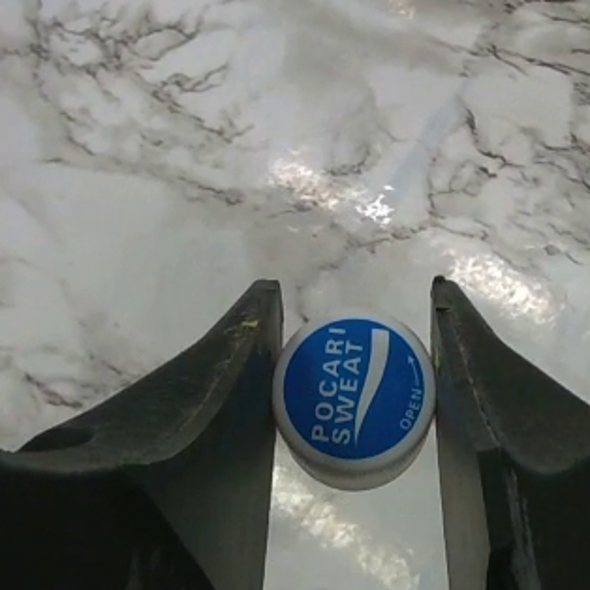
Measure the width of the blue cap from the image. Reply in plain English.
In reality, the blue cap is 2.7 cm wide.
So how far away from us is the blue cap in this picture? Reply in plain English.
In camera coordinates, the blue cap has a depth of 12.7 cm.
